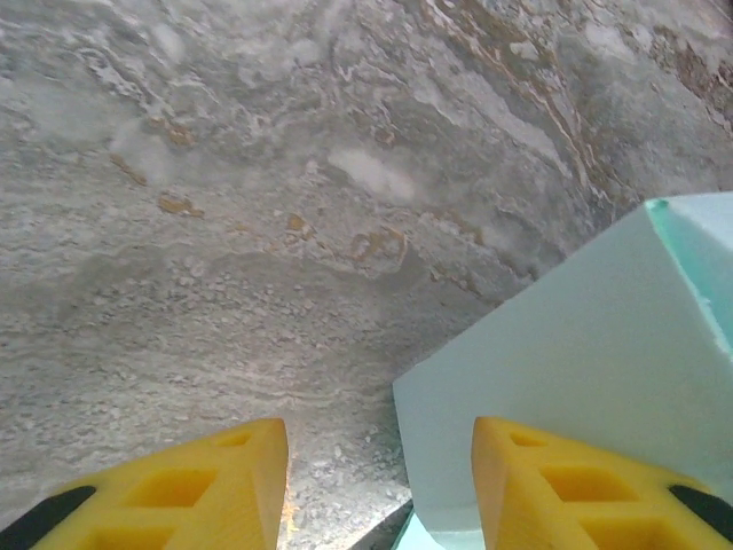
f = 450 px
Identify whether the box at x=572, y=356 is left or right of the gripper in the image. Right
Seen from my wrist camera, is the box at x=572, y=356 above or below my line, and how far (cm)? Up: 2.1 cm
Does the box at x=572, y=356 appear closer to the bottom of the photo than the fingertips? No
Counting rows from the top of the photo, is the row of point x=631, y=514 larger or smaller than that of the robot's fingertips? Larger
